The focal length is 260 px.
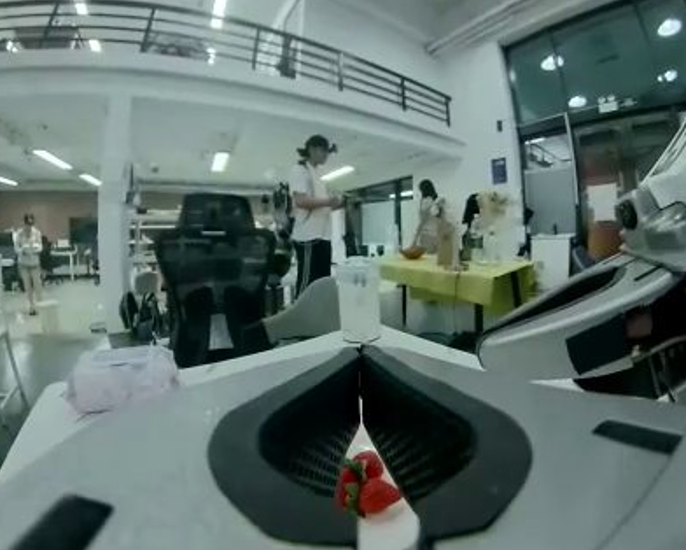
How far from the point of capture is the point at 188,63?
6.413 feet

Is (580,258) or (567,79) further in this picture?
(567,79)

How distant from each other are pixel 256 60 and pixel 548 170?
4.83 meters

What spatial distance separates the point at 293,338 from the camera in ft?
3.85

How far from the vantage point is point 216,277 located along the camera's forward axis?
1.09 meters

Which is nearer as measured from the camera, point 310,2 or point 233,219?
point 233,219

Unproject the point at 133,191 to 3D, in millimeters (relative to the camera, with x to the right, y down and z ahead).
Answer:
(-2162, -752, 2227)

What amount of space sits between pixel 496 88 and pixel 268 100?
13.352 feet

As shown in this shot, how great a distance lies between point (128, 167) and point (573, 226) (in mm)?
5938

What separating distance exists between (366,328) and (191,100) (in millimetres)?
2966

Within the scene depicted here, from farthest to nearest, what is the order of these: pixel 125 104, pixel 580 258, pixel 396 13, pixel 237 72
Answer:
pixel 396 13, pixel 237 72, pixel 125 104, pixel 580 258

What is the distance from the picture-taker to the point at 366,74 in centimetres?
340.3

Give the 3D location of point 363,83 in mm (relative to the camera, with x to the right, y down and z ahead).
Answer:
(305, -2970, 3421)

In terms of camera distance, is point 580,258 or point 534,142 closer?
point 580,258

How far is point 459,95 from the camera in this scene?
4.20 m

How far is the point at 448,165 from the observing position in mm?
4806

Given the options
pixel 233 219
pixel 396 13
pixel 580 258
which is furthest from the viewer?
pixel 396 13

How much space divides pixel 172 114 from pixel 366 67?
3.02m

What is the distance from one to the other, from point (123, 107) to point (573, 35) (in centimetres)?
655.6

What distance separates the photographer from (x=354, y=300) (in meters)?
0.51

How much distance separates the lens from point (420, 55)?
3.98 metres

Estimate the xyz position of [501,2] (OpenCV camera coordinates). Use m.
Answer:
(2.854, -4.652, 2.655)

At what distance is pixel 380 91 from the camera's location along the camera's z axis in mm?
3629
